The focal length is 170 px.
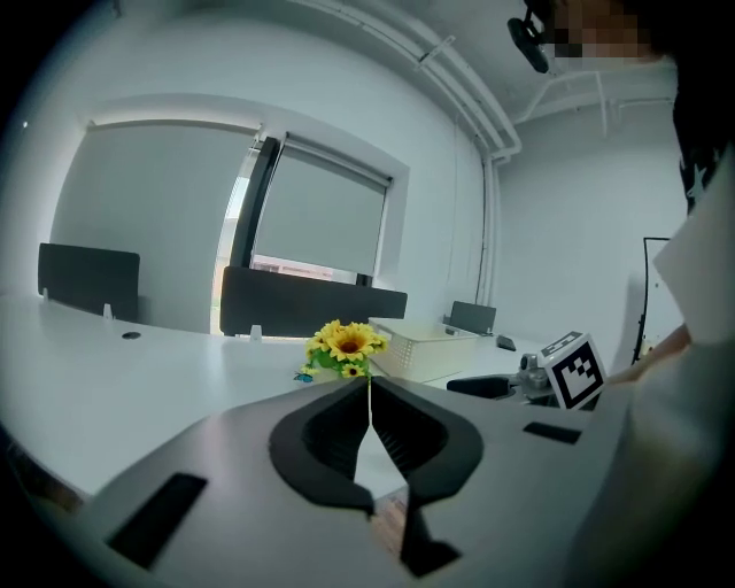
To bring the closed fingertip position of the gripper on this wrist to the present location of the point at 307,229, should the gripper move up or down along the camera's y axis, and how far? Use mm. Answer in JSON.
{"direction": "up", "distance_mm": 391}

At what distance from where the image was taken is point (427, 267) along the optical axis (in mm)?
1051

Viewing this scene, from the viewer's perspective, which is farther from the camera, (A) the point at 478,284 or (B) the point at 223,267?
(A) the point at 478,284

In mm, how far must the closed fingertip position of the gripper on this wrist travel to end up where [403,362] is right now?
364

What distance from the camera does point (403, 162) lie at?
0.86m

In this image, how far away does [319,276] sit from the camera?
1.02m

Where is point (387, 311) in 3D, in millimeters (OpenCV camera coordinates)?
(99, 83, 811)

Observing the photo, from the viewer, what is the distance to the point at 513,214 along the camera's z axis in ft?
4.62

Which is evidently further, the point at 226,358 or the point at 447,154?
the point at 447,154

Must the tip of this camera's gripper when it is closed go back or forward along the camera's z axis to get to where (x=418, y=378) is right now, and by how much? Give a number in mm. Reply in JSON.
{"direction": "forward", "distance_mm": 345}

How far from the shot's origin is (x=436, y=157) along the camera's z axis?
102.0 centimetres

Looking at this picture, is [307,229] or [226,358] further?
[307,229]

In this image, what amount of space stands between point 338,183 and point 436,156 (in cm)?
77.9

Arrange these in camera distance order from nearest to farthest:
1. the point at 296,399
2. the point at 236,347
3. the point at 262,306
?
1. the point at 296,399
2. the point at 236,347
3. the point at 262,306

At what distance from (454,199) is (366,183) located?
69.8 cm

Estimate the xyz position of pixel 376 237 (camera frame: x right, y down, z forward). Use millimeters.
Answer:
(61, -361, 1062)

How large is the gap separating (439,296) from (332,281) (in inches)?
31.65

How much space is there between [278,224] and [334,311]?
20.49 inches

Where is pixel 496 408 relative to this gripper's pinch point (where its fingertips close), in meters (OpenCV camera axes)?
(0.049, -0.004, -0.053)

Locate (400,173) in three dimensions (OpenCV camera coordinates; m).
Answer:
(0.212, -0.758, 0.955)

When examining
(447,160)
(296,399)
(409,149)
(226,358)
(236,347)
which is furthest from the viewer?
(447,160)

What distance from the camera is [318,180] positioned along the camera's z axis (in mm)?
832

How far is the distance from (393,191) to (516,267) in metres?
1.43

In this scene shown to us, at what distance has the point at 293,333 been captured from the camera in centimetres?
61.4

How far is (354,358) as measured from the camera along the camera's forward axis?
0.29m

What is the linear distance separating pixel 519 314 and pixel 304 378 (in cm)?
192.2

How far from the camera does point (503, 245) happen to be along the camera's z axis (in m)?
1.51
